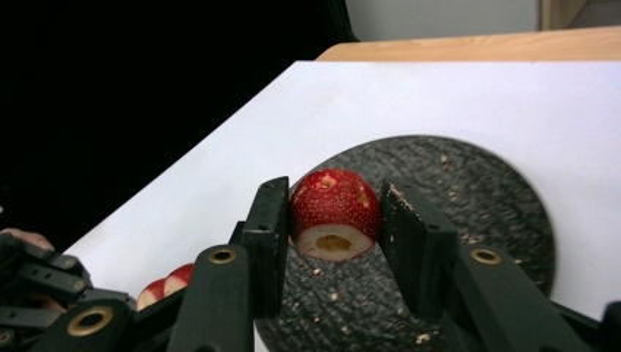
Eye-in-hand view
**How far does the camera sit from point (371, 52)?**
0.537 metres

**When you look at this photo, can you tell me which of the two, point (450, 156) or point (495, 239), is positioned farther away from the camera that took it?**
point (450, 156)

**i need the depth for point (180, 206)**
0.429 metres

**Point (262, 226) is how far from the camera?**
0.073 metres

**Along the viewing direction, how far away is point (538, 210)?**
0.188 metres

